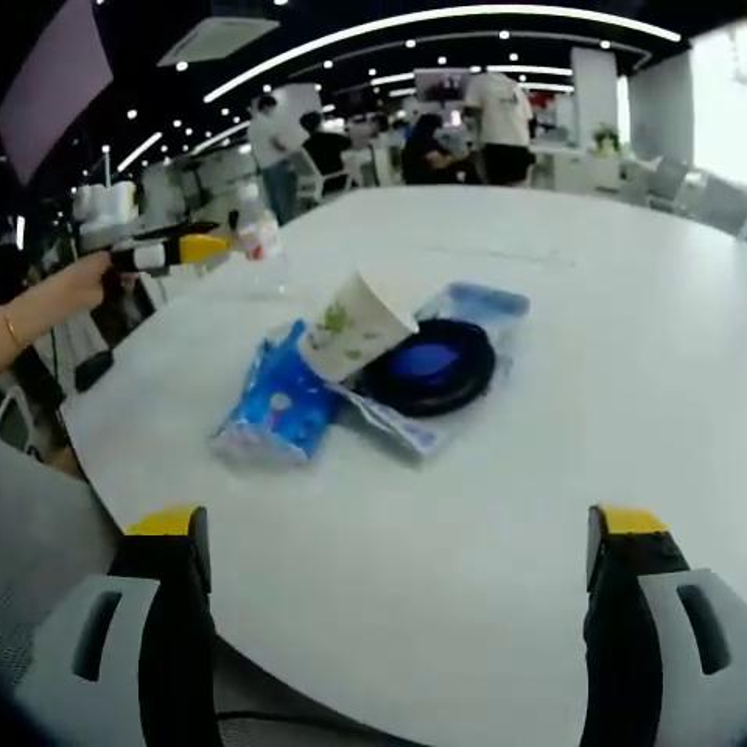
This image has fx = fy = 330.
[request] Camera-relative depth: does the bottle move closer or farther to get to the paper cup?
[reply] closer
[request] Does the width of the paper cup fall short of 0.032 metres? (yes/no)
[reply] no
